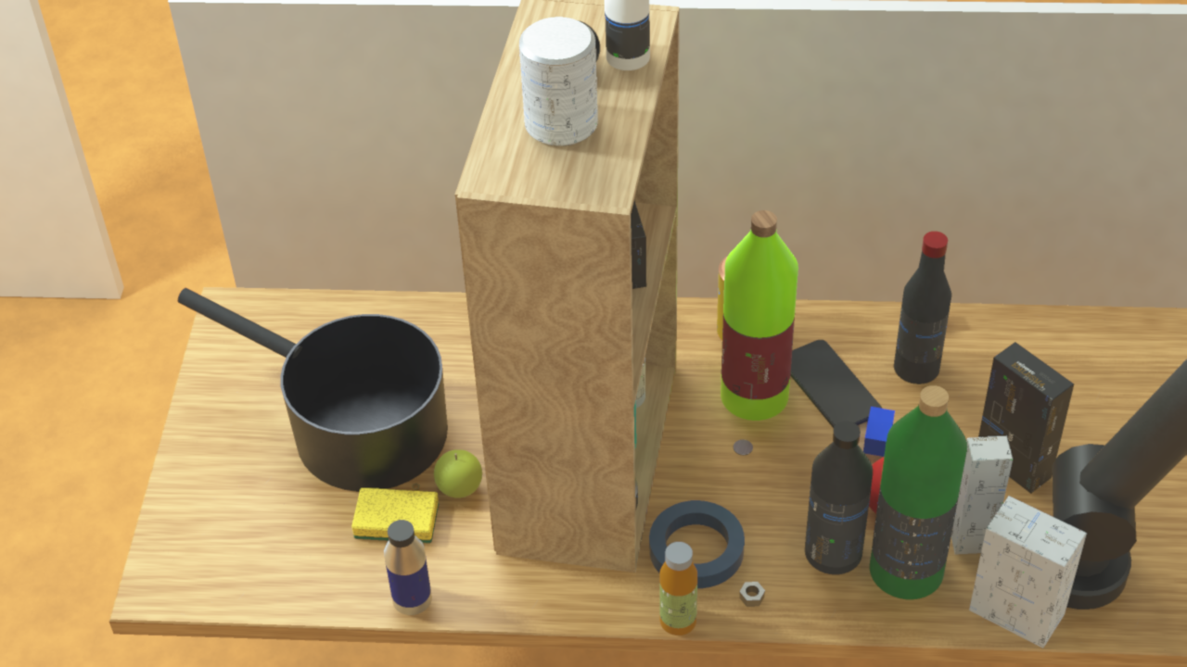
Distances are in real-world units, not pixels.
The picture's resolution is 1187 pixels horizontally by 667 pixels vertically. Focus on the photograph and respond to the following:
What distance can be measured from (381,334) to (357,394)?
0.092 m

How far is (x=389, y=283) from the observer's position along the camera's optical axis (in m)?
2.760

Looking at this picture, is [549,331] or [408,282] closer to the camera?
[549,331]

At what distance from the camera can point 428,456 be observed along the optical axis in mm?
2315

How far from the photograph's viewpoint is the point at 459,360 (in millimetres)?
2453

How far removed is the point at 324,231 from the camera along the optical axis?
2688 millimetres

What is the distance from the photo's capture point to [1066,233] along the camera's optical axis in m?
2.609

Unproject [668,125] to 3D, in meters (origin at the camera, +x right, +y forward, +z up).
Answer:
(0.085, 2.124, 0.238)

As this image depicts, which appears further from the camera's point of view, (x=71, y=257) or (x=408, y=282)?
(x=71, y=257)

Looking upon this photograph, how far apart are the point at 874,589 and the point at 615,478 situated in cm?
35.1

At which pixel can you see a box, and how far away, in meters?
(980,491), 2.127 meters

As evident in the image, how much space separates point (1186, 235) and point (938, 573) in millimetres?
745

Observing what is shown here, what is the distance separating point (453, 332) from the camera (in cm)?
248.9

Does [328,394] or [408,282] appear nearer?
[328,394]

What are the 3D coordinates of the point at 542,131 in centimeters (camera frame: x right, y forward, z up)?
(-5.0, 184.4, 20.1)

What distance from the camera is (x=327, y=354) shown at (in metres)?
2.378

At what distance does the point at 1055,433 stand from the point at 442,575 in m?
0.751

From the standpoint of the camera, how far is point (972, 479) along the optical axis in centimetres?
211.1
